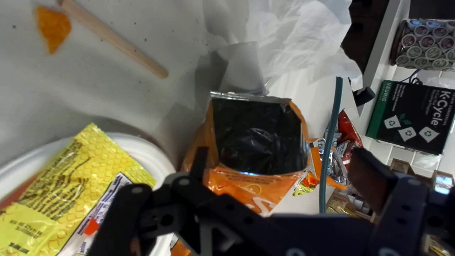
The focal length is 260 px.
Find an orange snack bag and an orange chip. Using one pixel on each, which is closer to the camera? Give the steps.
Orange snack bag: at (256, 135), depth ≈ 18.8 cm
Orange chip: at (53, 28), depth ≈ 13.1 cm
Compare the depths: 13.1 < 18.8
Closer to the camera: orange chip
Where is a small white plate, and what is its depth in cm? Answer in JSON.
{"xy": [147, 145], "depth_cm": 17.6}
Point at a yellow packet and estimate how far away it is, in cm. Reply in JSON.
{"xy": [67, 191], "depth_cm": 14.3}
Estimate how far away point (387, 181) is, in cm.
12.5
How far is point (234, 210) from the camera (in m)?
0.090
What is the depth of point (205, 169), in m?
0.133
